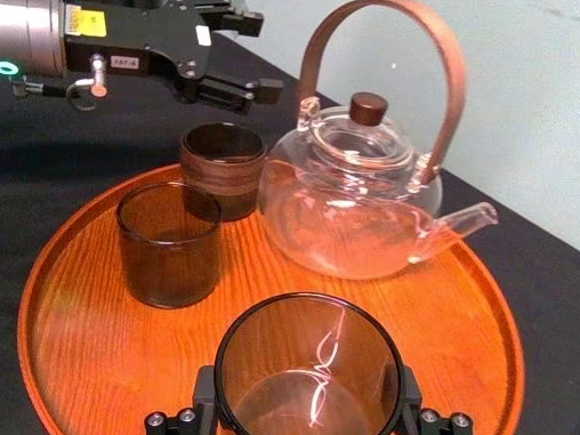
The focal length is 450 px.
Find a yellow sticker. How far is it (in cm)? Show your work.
Pixel: (85, 19)
Opposite edges: (70, 20), (105, 23)
Size in the image = √((105 − 70)² + (23 − 20)²) = 35 px
Real size ≈ 2.3 cm
Distance = focal length × real size / size in the image = 450 × 2.3 / 35 = 29.6 cm
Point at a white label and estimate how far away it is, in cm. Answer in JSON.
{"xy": [125, 61], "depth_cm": 32.4}
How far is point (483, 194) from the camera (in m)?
0.489
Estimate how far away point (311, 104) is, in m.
0.354
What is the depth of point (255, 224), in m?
0.389
